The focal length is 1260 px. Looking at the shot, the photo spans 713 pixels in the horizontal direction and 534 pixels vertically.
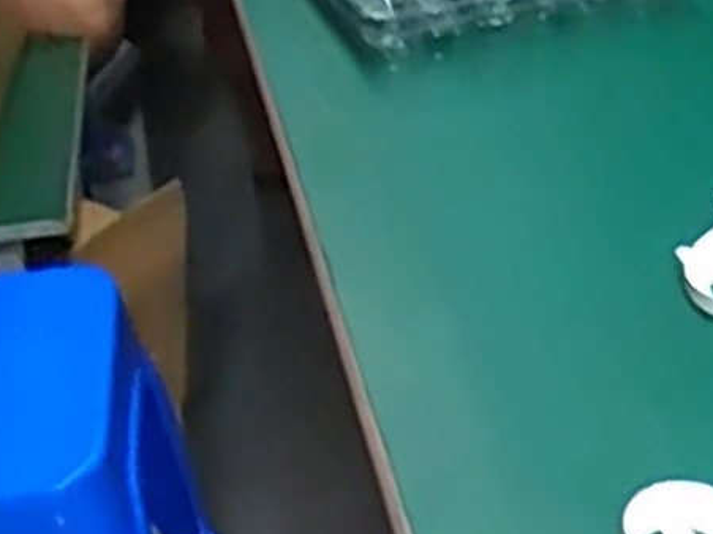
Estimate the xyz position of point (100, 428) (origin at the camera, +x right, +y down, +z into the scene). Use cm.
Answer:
(-24.8, 15.7, 123.7)

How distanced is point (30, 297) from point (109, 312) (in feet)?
0.23

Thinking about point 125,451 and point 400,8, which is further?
point 125,451

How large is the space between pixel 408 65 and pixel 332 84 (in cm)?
5.4

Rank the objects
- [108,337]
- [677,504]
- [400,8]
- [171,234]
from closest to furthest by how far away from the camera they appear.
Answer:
[677,504]
[400,8]
[108,337]
[171,234]

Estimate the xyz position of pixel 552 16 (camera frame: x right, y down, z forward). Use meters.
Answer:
(0.123, -0.158, 0.789)

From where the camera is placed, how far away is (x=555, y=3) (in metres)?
0.79

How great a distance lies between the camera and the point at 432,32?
2.546 feet

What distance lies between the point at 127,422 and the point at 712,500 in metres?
0.86

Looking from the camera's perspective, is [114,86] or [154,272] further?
[114,86]

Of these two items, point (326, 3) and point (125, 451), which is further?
point (125, 451)

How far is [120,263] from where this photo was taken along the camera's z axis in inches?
52.24

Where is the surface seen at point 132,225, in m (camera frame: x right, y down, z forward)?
(-0.230, -0.043, 1.310)

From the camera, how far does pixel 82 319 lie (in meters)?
1.15

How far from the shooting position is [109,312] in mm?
1133

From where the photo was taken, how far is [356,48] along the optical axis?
81.2 cm

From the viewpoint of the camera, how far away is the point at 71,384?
120.4cm

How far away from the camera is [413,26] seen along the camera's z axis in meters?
0.78

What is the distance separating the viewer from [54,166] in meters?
1.16

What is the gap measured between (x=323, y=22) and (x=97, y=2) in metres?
0.78

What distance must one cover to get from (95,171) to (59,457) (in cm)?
74.1

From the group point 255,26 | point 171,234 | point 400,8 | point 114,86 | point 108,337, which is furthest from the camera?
point 114,86

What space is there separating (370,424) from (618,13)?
1.276ft
